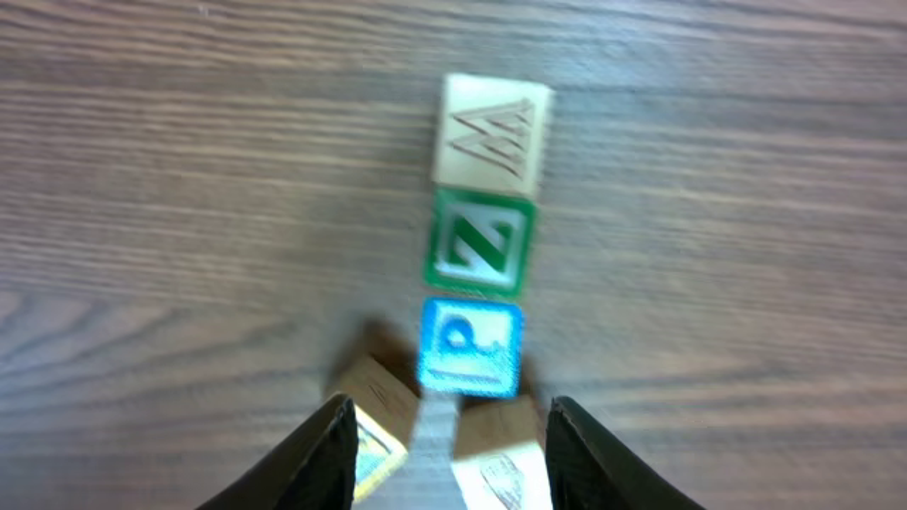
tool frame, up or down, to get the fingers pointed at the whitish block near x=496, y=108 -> Up.
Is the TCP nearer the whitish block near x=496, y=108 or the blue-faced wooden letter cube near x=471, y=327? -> The blue-faced wooden letter cube.
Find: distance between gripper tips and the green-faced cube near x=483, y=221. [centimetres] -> 6 centimetres.
